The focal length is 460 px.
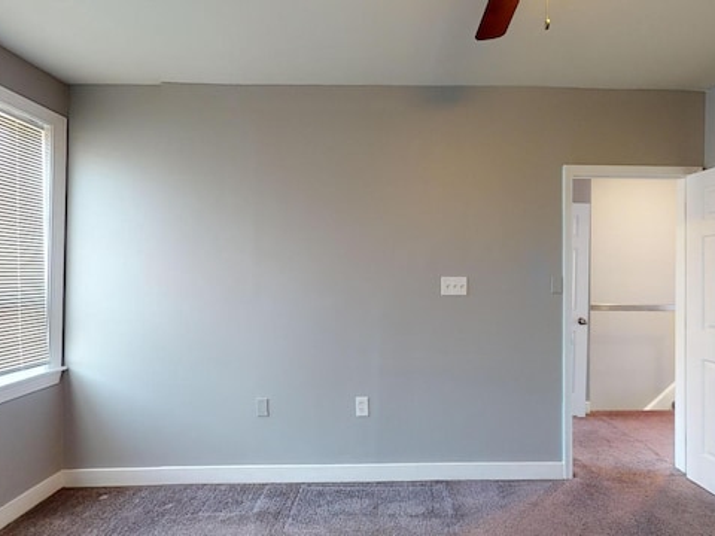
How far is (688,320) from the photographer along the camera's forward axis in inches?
111

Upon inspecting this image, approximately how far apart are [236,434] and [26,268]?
1548 millimetres

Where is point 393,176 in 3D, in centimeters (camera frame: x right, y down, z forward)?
(24, -58, 293)

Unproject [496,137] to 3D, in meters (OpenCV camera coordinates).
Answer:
(0.89, -0.83, 2.91)

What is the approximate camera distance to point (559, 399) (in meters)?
2.90

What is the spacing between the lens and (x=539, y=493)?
2712 millimetres

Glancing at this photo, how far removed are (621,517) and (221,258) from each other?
8.98 feet

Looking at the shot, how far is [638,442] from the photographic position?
136 inches

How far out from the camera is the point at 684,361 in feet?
9.36

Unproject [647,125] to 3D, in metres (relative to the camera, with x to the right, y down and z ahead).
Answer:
(1.87, -0.91, 2.88)

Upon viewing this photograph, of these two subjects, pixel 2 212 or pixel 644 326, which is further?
pixel 644 326

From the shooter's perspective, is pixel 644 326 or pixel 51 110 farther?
pixel 644 326

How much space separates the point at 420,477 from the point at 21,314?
2.53m

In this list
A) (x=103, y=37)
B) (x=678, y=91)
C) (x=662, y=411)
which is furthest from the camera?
(x=662, y=411)

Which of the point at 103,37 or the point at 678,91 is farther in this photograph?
the point at 678,91

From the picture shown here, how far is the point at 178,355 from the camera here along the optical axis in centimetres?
298

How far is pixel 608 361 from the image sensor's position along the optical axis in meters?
4.31

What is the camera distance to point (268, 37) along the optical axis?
236 centimetres

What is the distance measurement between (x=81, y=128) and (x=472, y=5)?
8.05ft

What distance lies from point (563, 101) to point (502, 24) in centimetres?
152

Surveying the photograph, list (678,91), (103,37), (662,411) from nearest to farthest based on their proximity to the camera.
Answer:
(103,37) < (678,91) < (662,411)

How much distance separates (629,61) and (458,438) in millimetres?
2434

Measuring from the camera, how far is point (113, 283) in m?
2.99
